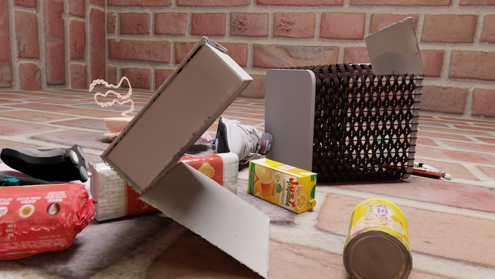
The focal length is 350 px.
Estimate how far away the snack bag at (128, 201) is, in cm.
53.6
